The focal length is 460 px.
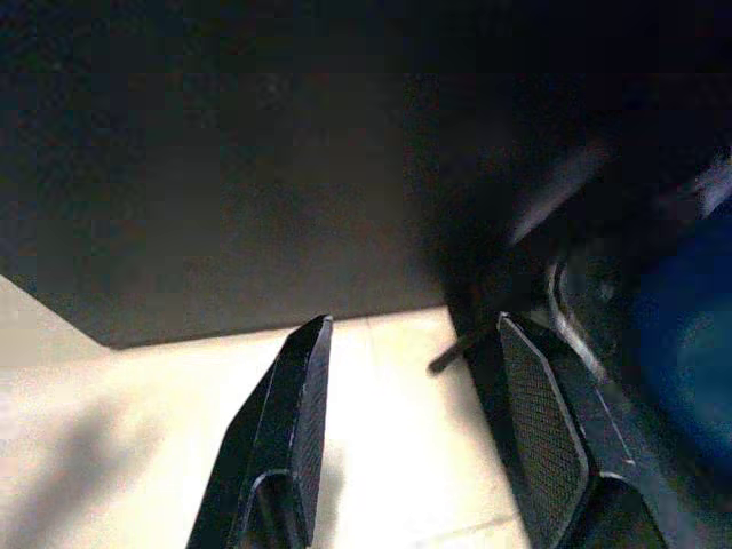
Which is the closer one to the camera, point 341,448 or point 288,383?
point 288,383

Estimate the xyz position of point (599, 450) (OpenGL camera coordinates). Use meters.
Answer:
(0.034, -0.026, -0.068)

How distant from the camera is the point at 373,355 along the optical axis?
2.391 feet

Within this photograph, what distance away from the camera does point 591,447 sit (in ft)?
0.22

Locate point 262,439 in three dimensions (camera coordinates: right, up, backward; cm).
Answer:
(-1.6, -2.7, -7.4)

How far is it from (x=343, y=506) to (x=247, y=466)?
0.61 meters

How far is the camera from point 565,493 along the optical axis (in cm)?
7.4

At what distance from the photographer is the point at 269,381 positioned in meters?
0.09

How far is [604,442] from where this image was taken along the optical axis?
2.72 inches

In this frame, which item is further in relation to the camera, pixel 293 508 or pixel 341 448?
pixel 341 448

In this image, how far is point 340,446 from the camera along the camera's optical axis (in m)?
0.64

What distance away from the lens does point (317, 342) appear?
96mm

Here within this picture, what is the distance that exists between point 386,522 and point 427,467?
9.0 centimetres

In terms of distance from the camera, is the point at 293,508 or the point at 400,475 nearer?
the point at 293,508

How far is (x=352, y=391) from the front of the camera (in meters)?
0.70

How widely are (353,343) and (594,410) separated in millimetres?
671

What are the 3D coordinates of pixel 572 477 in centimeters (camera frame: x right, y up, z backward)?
(3.2, -3.2, -7.2)

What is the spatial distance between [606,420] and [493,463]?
0.63 metres

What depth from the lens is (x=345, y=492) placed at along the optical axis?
0.62 meters
